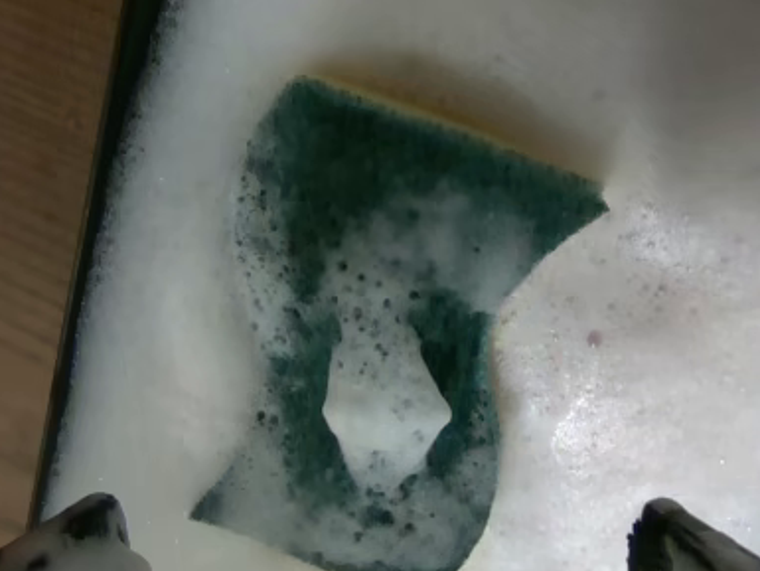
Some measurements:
Query: Give the end-effector-frame move to the foamy sponge at (x=401, y=216), all three parts. A rough figure will do.
Result: Right 0.01 m; up 0.03 m; forward 0.05 m.
